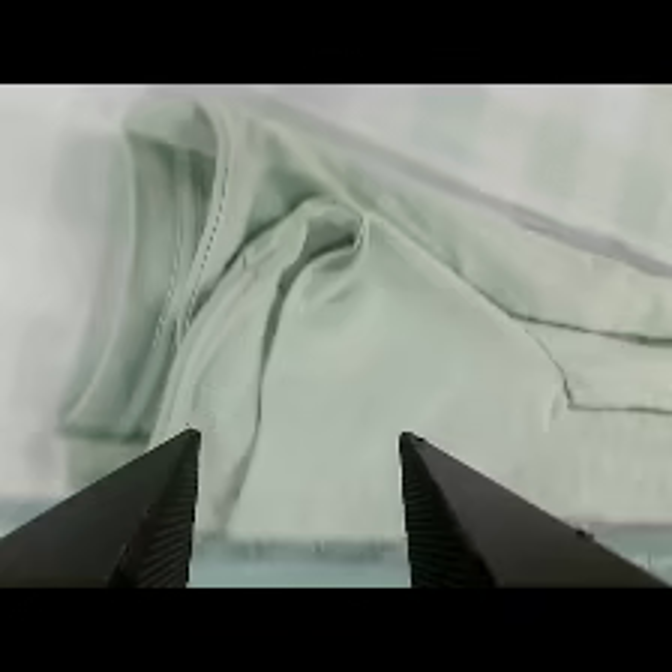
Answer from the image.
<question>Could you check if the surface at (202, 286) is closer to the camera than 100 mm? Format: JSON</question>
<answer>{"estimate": false}</answer>
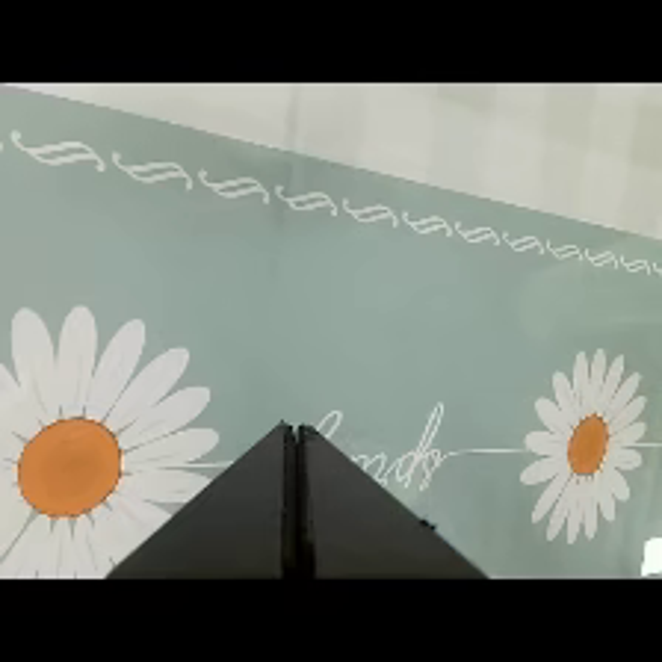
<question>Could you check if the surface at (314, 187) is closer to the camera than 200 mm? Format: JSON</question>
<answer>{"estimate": false}</answer>
